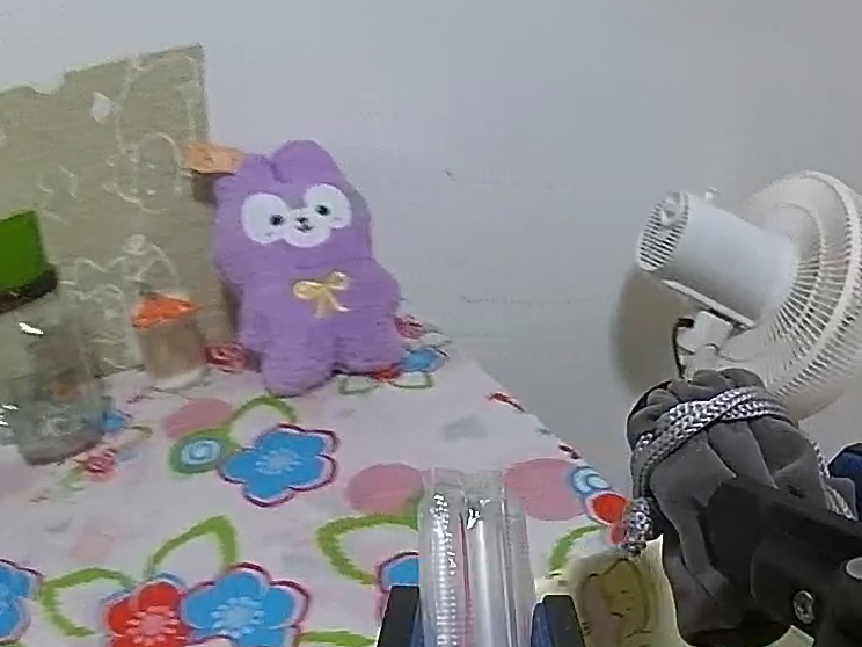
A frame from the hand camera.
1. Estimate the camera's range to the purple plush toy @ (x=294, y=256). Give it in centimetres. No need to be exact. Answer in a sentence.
It's roughly 54 cm from the lens.
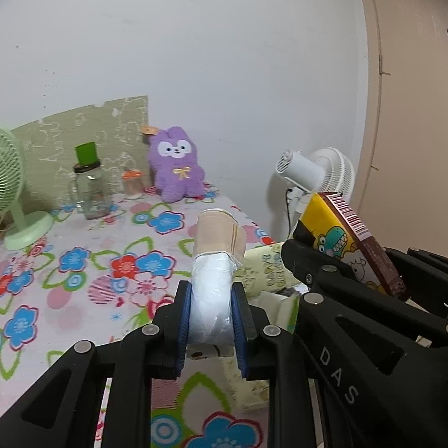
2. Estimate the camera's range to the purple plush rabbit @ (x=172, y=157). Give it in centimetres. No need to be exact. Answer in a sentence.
It's roughly 55 cm from the lens.
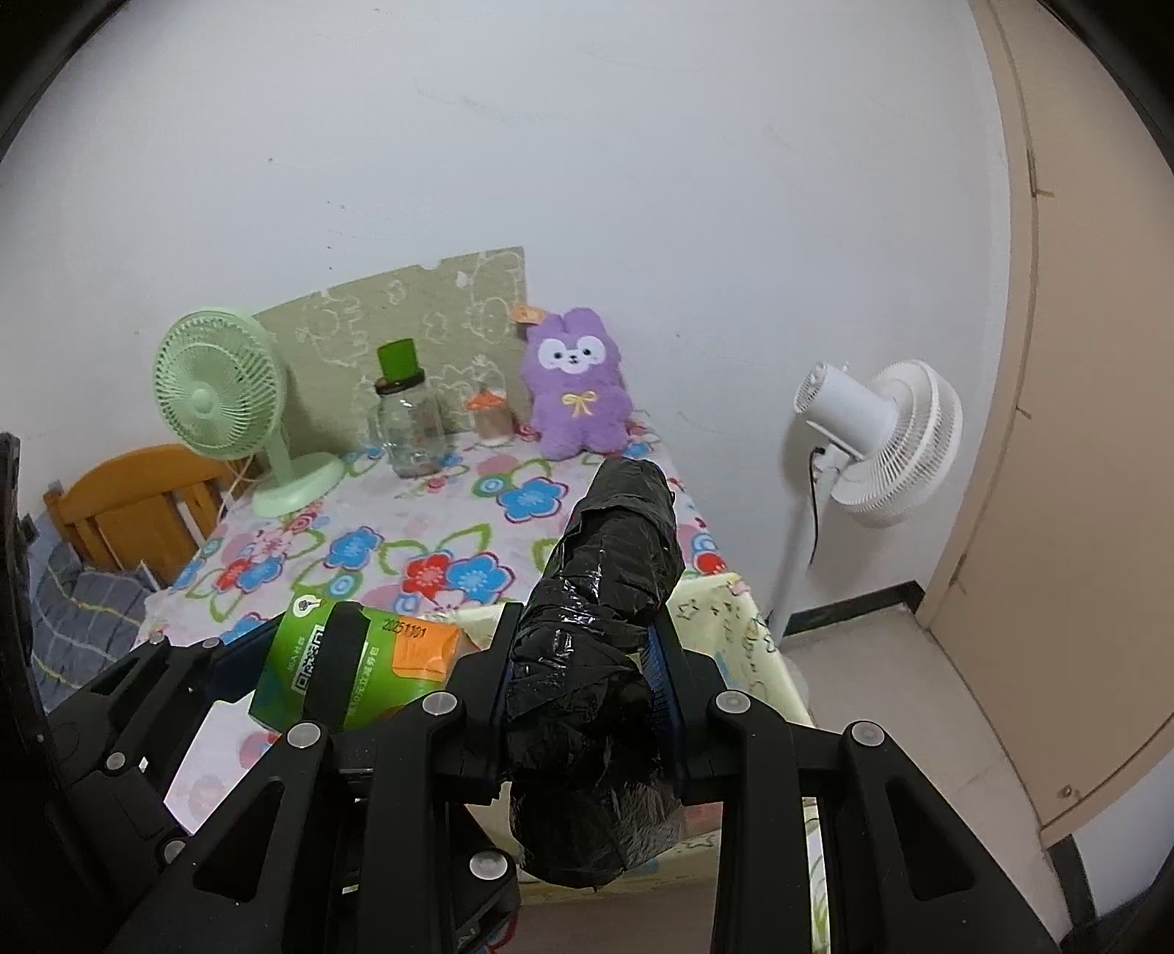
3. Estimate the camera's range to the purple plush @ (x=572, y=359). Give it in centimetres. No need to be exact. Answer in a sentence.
It's roughly 58 cm from the lens.
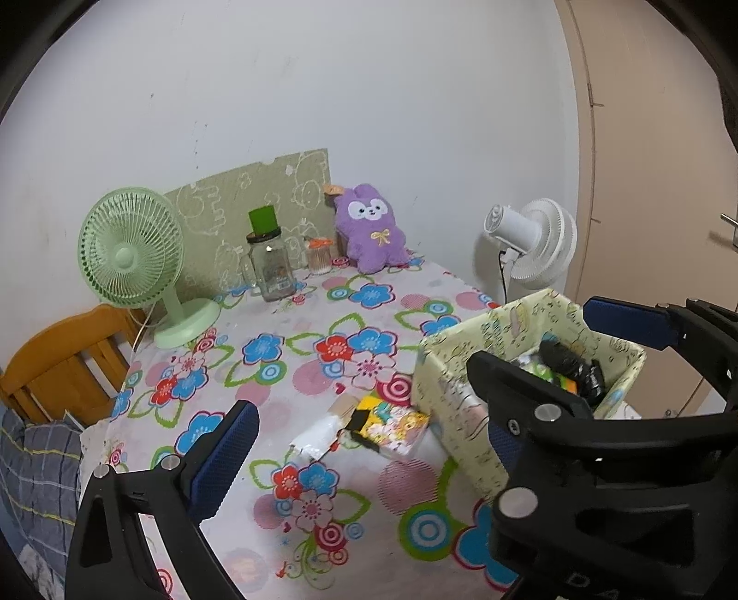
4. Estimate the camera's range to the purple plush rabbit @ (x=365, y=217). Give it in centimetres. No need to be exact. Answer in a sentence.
It's roughly 58 cm from the lens.
